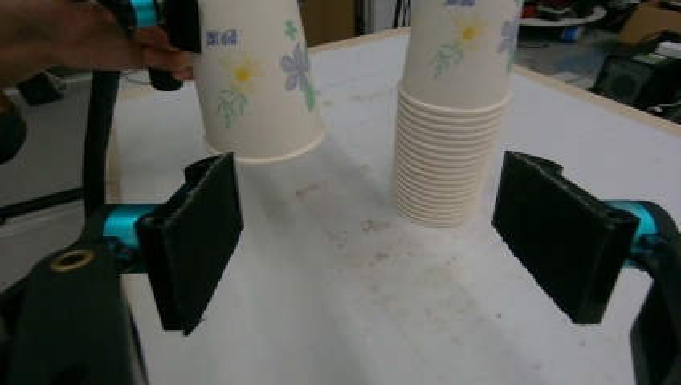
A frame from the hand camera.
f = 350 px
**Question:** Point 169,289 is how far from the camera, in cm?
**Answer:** 7.3 cm

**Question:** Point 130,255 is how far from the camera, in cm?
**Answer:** 7.7 cm

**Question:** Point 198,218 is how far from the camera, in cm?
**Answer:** 8.4 cm

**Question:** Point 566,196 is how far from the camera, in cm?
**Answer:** 8.0 cm

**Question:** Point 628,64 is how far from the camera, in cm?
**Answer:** 125.6 cm

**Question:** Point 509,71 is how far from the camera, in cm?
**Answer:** 20.5 cm

